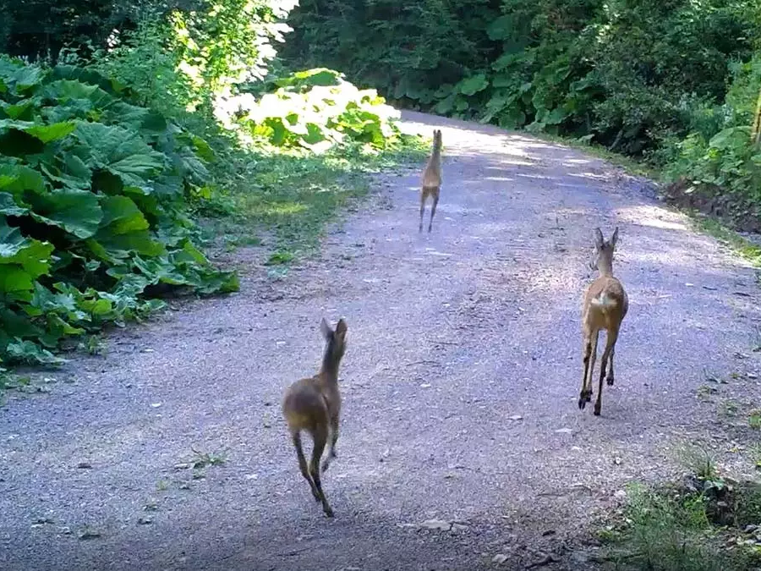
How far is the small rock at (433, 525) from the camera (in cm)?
577.0
